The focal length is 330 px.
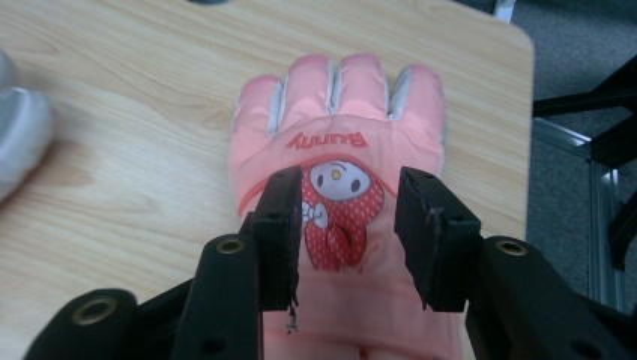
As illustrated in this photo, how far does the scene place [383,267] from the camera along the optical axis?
0.337ft

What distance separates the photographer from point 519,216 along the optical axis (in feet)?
0.620

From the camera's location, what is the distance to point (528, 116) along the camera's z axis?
226mm

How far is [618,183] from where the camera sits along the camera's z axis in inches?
39.54

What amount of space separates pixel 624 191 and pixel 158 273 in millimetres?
1318

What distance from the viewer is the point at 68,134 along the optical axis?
0.170 metres

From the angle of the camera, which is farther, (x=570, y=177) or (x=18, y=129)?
(x=570, y=177)

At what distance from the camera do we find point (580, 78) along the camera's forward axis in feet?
3.940

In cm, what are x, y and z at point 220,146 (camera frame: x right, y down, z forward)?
(-5.4, -1.8, 18.0)

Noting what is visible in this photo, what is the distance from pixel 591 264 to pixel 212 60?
108.4 centimetres

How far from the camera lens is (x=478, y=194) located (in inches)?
7.54

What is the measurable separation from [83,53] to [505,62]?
289 millimetres

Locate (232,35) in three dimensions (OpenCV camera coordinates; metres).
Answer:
(-0.058, -0.097, 0.218)

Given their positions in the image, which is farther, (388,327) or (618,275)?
(618,275)

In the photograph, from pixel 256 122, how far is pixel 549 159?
113.4 cm

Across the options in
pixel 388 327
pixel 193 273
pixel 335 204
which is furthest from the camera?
pixel 193 273

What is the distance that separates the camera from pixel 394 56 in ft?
0.760

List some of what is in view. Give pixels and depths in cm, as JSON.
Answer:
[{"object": "pink glove", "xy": [338, 105], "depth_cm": 15.2}]
